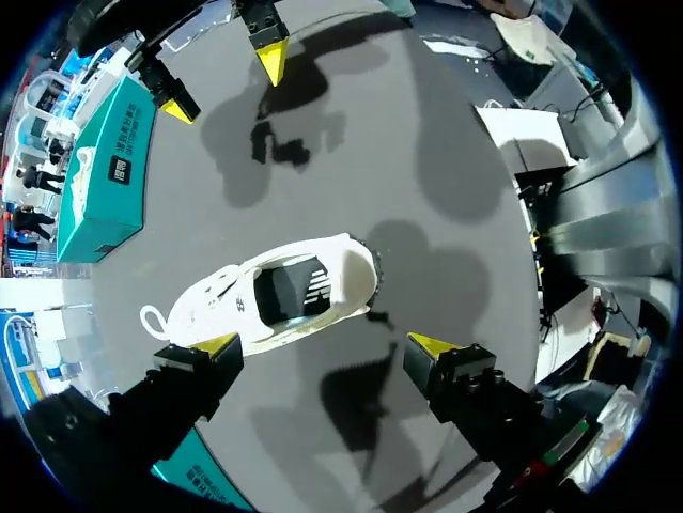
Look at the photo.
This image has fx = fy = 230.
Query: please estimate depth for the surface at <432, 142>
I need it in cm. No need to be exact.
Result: Close to 26 cm.
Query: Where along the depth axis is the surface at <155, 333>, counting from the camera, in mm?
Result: 294 mm.
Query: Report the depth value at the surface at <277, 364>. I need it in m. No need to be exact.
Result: The camera is 0.27 m from the surface at <277, 364>.
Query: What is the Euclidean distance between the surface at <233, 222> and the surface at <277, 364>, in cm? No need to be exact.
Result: Around 20 cm.
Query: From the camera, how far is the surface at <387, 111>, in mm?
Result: 266 mm from the camera.
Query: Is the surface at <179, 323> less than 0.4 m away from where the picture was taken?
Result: yes
